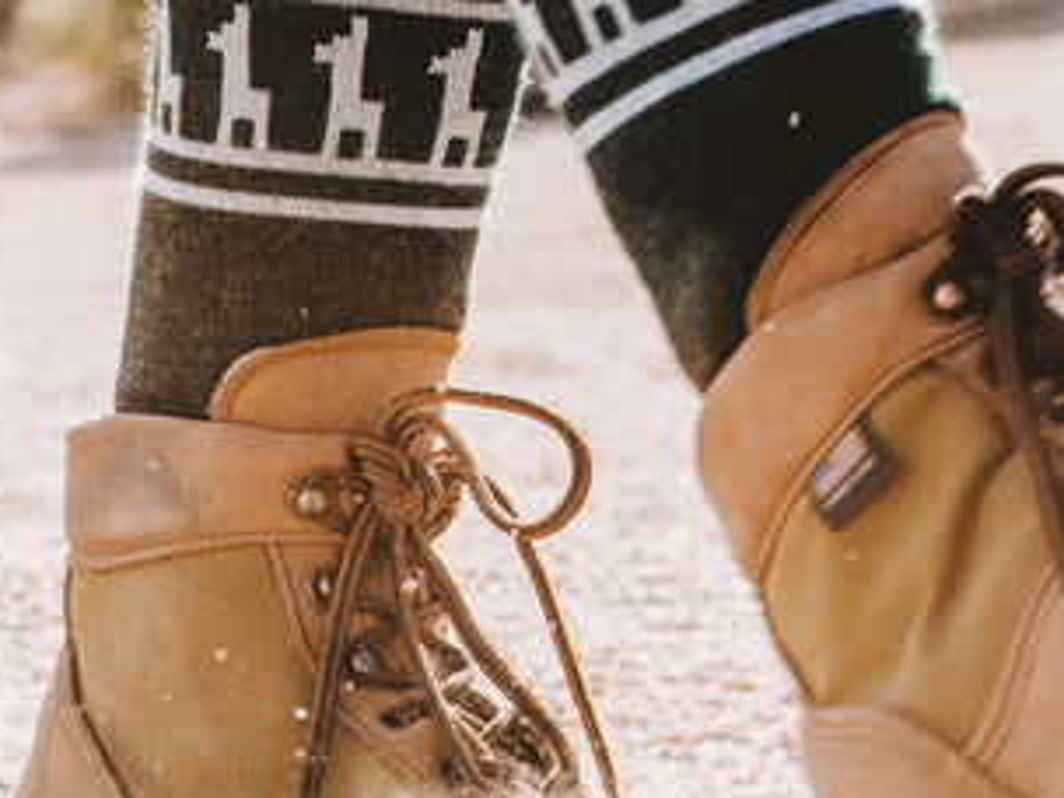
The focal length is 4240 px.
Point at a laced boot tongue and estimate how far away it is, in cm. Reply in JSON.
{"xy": [407, 565], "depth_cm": 116.8}
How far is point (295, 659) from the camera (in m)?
1.15
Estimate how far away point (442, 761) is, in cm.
114.7
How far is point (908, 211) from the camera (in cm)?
99.2
